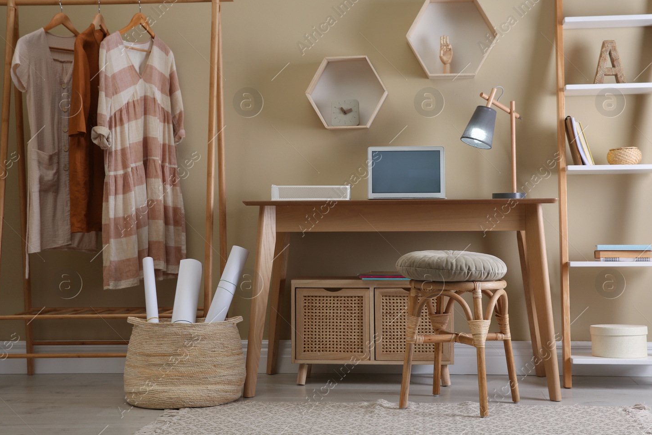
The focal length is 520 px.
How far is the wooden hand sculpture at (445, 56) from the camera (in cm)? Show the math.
Edges: (446, 35), (446, 74)
Physical size ≈ 17.5 cm
Size in the image = 74 - 35 = 39 px
Distance = focal length * physical size / size in the image = 520 * 17.5 / 39 = 233.3 cm
